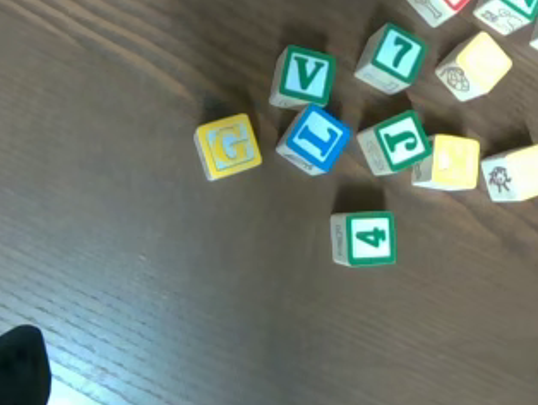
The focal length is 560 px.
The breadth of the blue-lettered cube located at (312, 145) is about 3.3 centimeters.
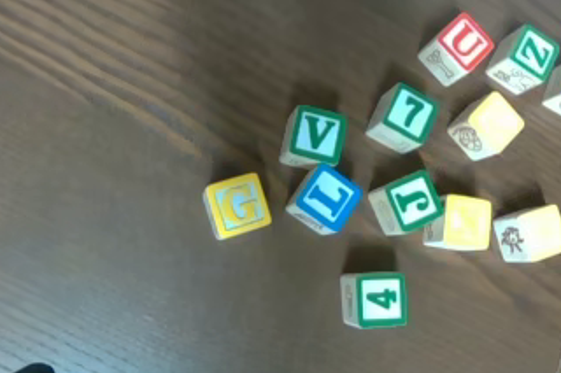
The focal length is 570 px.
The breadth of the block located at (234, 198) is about 3.2 centimeters.
